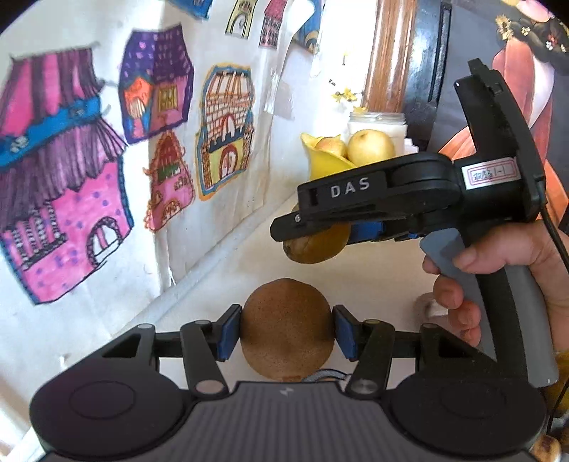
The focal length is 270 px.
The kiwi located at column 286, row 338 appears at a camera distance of 0.123 meters.
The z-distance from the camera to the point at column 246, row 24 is 0.154 meters.
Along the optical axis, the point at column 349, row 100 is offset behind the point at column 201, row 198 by 0.159 meters.
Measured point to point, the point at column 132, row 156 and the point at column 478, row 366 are 0.171 meters apart.
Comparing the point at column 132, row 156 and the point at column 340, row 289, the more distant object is the point at column 340, row 289.
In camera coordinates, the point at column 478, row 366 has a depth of 0.057 meters.
